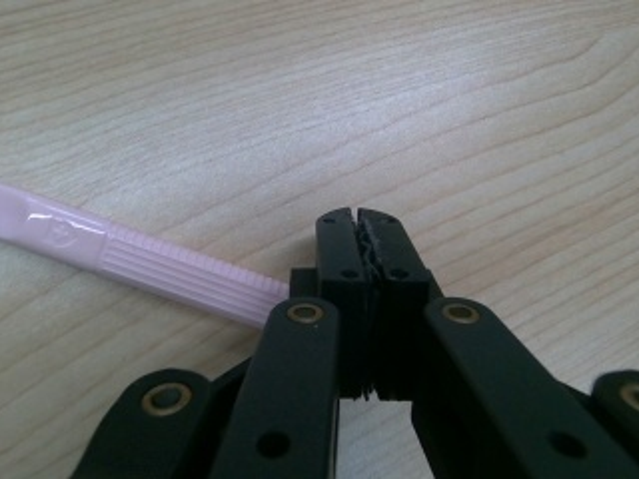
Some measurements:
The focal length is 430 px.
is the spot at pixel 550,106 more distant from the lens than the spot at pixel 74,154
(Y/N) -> Y
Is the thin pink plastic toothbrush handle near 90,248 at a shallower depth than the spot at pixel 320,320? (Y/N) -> N
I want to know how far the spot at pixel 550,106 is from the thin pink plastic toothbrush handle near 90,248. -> 13.7 cm
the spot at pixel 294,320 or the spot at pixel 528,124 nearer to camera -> the spot at pixel 294,320
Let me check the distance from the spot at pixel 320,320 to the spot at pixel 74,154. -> 7.4 cm
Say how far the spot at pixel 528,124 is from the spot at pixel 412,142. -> 3.9 cm
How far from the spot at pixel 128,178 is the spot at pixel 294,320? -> 6.0 cm
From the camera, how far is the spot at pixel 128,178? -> 10.4 cm
